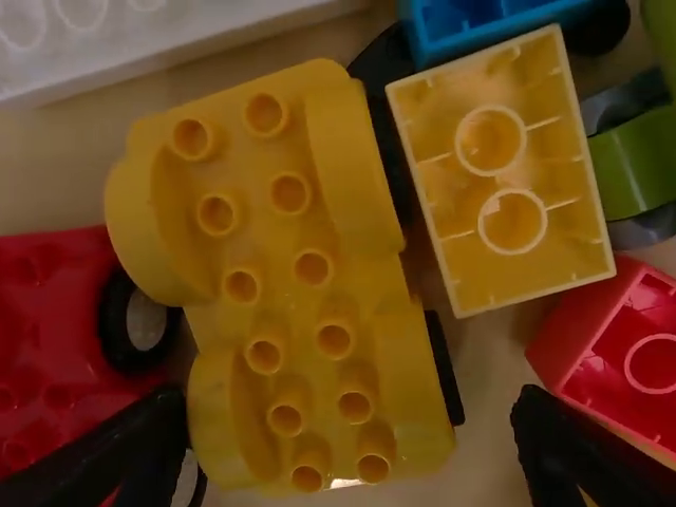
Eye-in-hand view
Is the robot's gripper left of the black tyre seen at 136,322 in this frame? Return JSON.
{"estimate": false}
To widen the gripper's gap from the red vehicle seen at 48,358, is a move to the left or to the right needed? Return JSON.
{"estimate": "right"}
